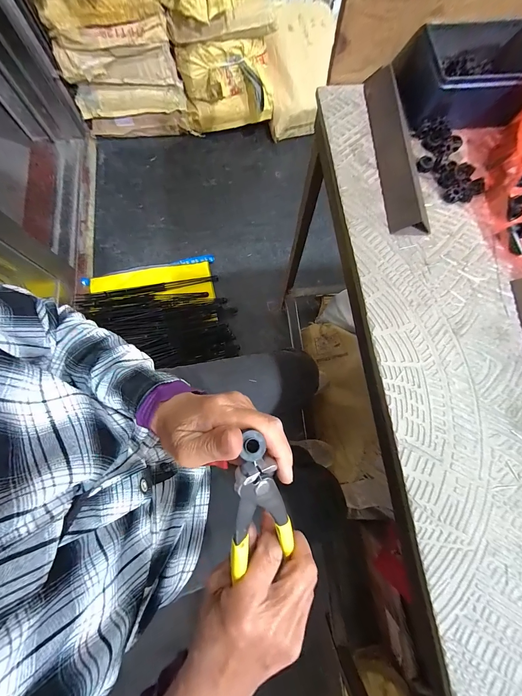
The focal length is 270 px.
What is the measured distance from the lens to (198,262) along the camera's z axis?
119.8 centimetres

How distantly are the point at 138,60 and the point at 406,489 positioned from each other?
170.1cm

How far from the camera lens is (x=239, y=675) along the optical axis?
0.189m

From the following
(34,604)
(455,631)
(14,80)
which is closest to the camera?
(34,604)

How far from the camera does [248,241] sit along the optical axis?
126.3cm

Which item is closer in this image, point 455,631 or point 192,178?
point 455,631

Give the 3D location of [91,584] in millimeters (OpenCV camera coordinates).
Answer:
(-122, 169, 197)

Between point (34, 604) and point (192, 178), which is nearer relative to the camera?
point (34, 604)

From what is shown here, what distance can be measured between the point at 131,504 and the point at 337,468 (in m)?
0.809

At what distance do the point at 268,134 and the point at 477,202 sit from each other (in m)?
1.467

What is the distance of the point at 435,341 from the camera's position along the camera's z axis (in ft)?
1.009

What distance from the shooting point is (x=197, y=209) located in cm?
133.4

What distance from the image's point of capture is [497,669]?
0.795ft

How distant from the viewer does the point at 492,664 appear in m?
0.243

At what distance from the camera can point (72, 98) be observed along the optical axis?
4.186ft

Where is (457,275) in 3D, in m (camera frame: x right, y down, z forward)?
(0.236, -0.087, 0.330)

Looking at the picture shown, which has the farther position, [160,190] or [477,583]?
[160,190]

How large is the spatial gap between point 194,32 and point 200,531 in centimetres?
170.7

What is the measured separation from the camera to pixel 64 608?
0.178 metres

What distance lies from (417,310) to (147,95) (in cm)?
160.5

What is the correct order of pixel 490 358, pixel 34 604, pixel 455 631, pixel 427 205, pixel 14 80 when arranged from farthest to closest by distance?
pixel 14 80
pixel 427 205
pixel 490 358
pixel 455 631
pixel 34 604

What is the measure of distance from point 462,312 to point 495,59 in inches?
15.07

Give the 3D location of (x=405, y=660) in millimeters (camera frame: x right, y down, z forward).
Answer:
(395, 854, 750)
